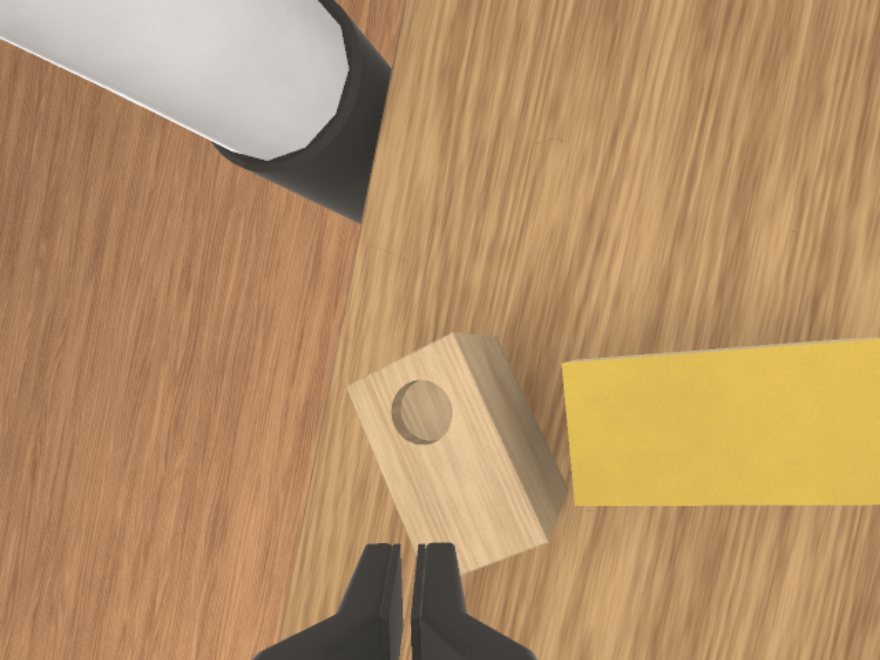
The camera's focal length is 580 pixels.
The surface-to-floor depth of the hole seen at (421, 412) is 0.9 cm.
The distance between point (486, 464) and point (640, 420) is 5.0 cm.
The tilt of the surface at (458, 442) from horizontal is 0 deg.
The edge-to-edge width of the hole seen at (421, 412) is 2.1 cm.
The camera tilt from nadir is 18 deg.
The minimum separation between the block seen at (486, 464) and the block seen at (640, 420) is 1.1 cm.
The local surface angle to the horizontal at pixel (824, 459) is 0 deg.
